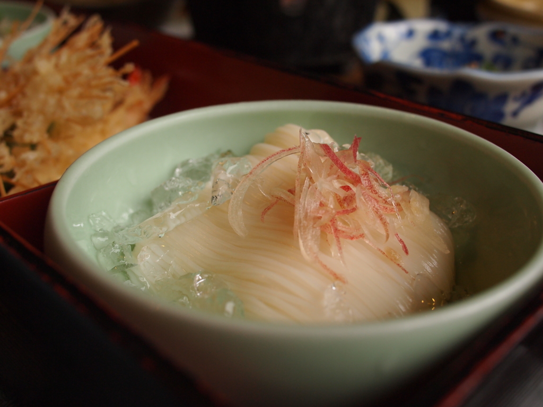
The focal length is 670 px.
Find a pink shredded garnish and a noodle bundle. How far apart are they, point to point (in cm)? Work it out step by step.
Pink shredded garnish: at (327, 199), depth ≈ 15.9 cm
Noodle bundle: at (300, 244), depth ≈ 15.1 cm
Difference across the image ≈ 1.2 cm
Depth difference = 15.9 - 15.1 = 0.8 cm
Straight-line distance = sqrt(difference across the image^2 + depth difference^2) = sqrt(1.2^2 + 0.8^2) = 1.4 cm
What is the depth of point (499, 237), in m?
0.165
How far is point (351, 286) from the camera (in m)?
0.148
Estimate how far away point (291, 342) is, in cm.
12.0
